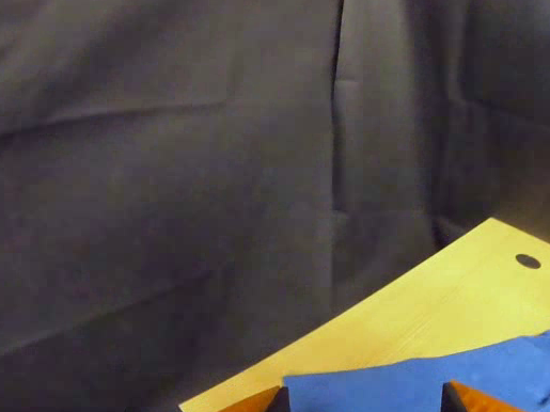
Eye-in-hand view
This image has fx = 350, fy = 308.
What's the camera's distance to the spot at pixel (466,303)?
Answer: The depth is 0.361 m.
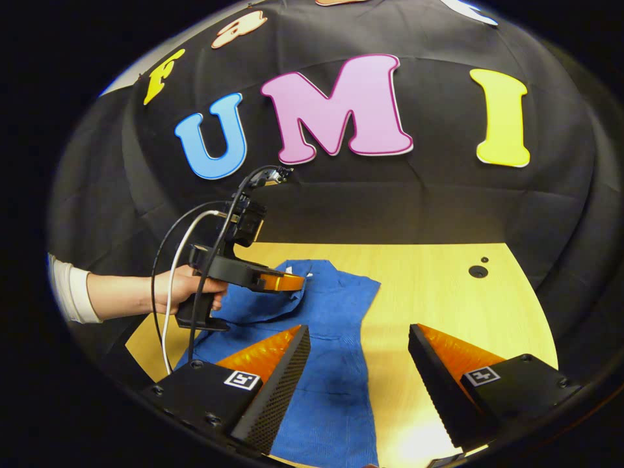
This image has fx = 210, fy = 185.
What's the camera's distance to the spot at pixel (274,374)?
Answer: The depth is 0.080 m.
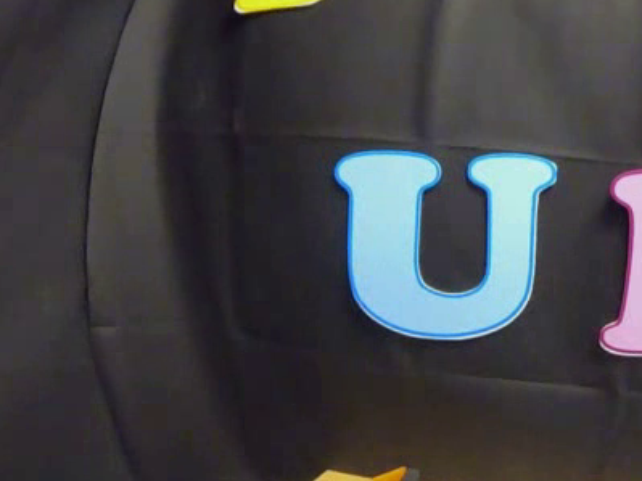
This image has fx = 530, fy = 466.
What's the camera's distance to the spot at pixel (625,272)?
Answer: The depth is 0.631 m.
